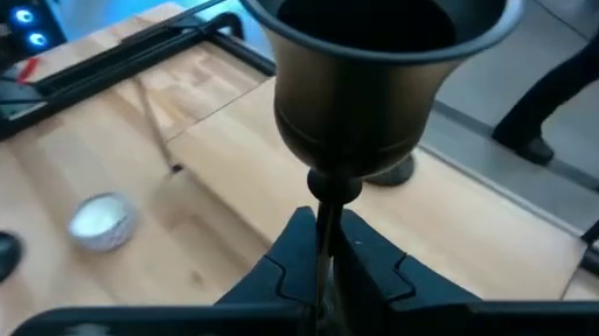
Estimate how far from the lens the cup at [373, 36] is.
A: 93 millimetres
B: 54 millimetres
A
distance from the cup at [373, 36] to the spot at [77, 8]?
A: 1431 millimetres
B: 2921 millimetres
B
Find the depth of the spot at [482, 105].
A: 1823 millimetres
B: 608 millimetres
C: 1264 millimetres
D: 877 millimetres
A
